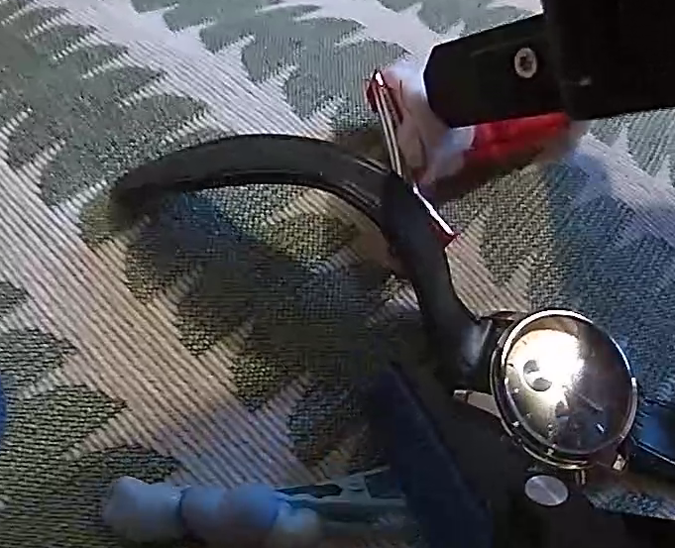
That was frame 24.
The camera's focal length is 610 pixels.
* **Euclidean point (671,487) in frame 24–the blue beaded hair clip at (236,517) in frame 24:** 99 mm.
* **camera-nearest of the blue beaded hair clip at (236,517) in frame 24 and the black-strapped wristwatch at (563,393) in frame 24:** The blue beaded hair clip.
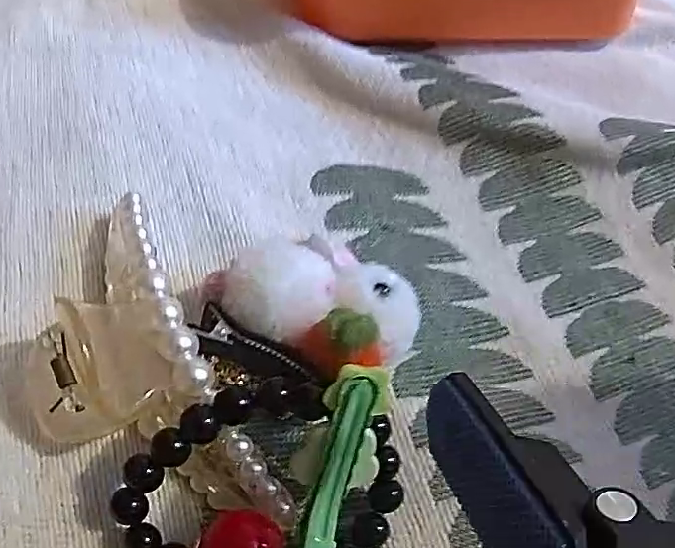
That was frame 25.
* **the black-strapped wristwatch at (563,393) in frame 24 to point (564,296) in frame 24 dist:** 29 mm.
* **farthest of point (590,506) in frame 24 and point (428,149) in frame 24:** Point (428,149) in frame 24.
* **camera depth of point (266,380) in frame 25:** 152 mm.
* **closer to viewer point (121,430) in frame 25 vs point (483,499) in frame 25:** Point (483,499) in frame 25.
